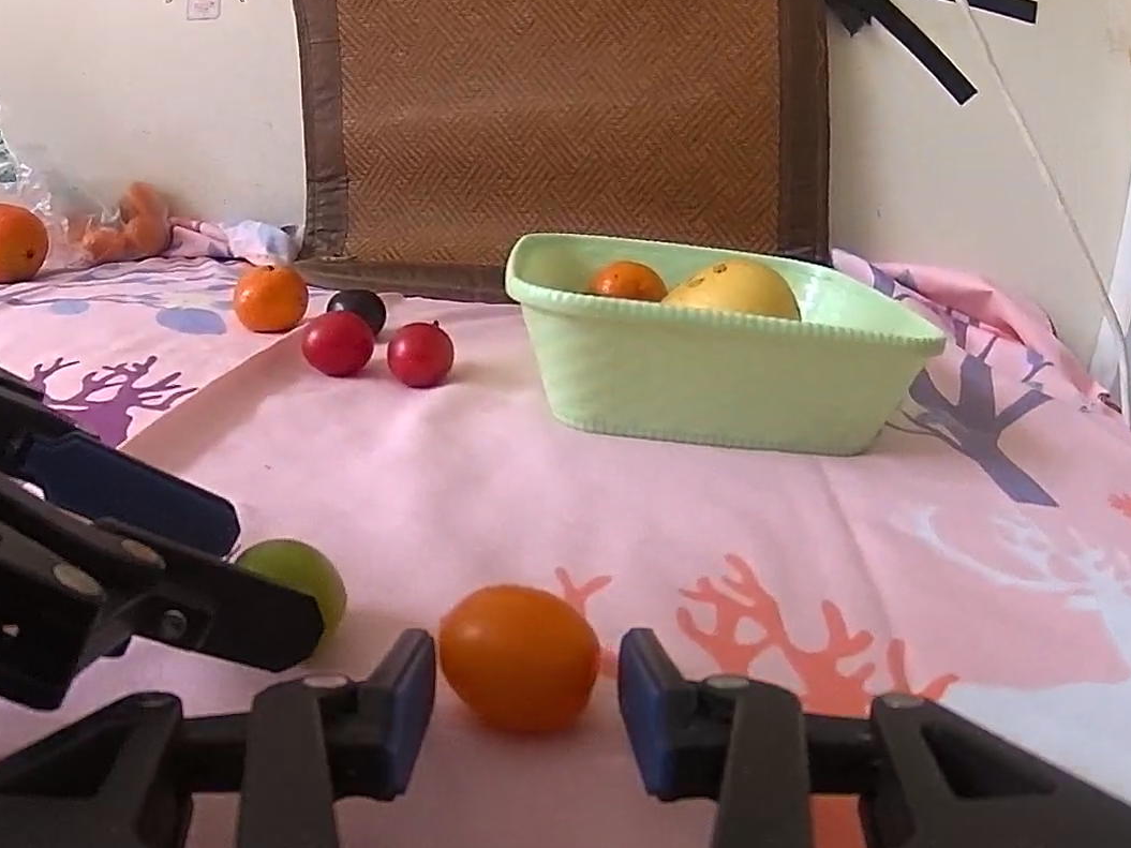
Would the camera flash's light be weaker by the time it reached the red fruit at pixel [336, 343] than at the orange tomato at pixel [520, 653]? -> Yes
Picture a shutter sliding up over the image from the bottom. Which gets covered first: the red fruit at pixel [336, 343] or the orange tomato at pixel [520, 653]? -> The orange tomato
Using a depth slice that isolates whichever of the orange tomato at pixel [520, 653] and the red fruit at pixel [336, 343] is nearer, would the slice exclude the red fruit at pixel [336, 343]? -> Yes
